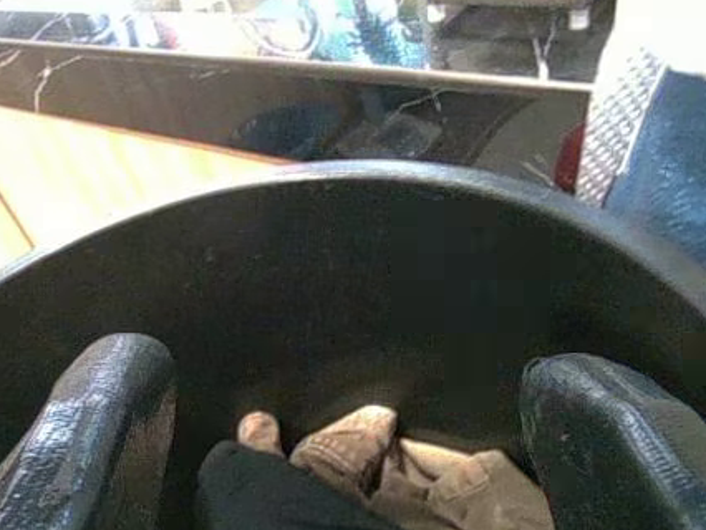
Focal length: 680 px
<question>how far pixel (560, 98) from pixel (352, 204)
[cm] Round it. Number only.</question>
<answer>23</answer>
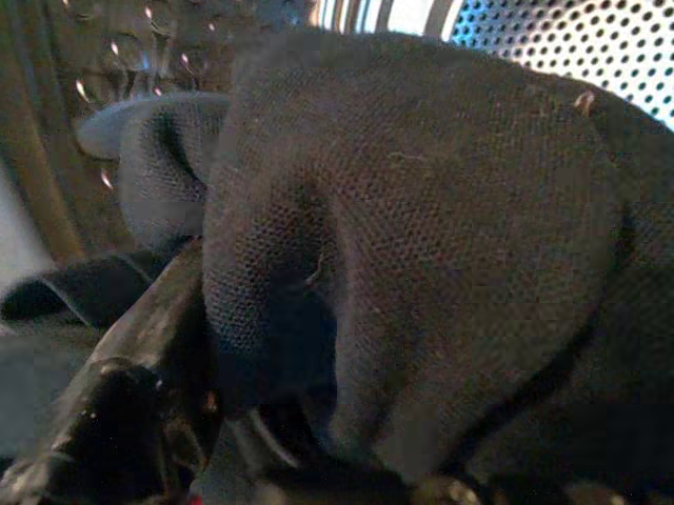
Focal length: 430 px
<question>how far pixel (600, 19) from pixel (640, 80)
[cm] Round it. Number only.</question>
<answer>7</answer>
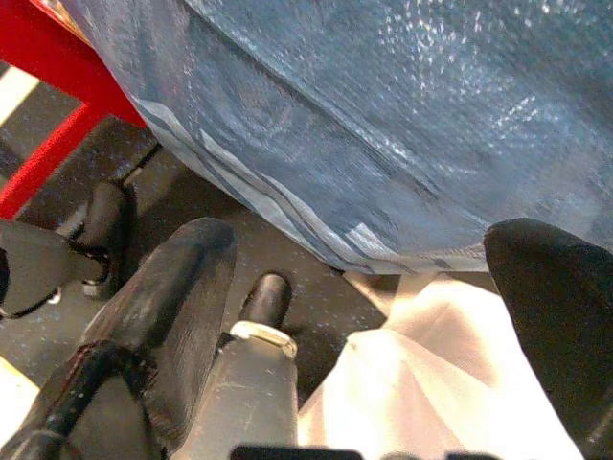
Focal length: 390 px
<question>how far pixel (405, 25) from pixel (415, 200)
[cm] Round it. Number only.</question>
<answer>9</answer>
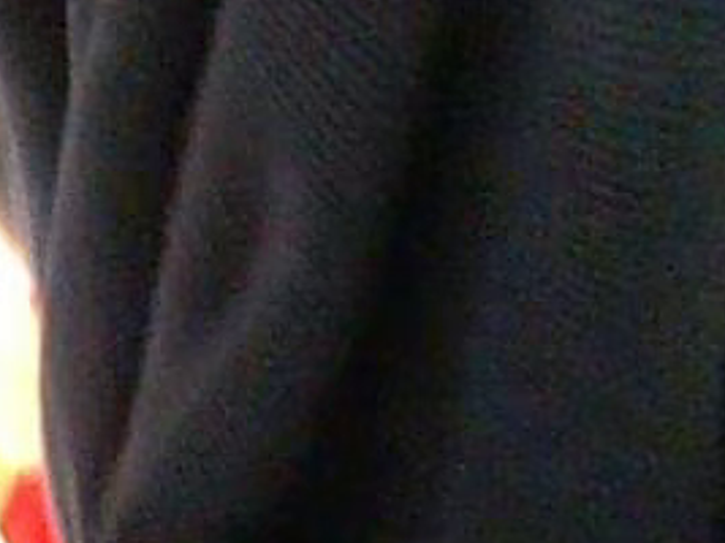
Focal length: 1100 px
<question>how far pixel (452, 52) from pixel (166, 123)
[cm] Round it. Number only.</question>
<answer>2</answer>
